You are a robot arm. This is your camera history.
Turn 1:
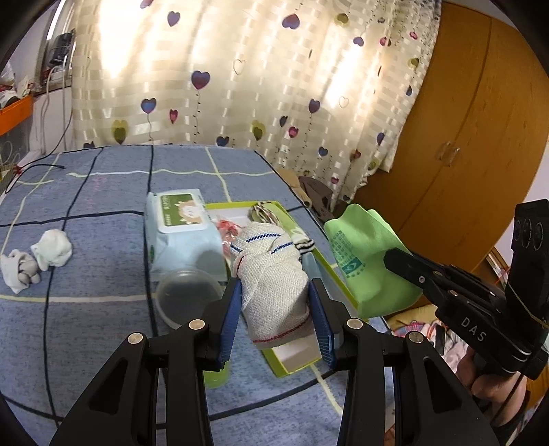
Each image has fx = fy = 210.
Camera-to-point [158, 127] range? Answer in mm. 506 mm
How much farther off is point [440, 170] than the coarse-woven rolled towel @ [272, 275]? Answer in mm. 562 mm
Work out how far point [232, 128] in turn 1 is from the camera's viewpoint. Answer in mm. 654 mm
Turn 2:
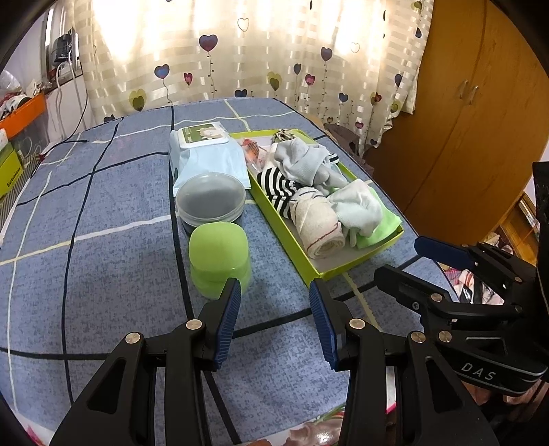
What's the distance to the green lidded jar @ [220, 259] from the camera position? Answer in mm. 154 mm
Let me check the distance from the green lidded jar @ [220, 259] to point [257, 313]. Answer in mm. 70 mm
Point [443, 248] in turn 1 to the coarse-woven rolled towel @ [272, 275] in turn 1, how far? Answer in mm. 955 mm
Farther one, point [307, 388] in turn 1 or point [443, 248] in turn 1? point [443, 248] in turn 1
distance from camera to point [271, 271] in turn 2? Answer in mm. 217 mm
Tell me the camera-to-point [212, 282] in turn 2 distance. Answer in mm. 157 mm
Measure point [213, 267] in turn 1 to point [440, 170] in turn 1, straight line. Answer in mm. 957 mm
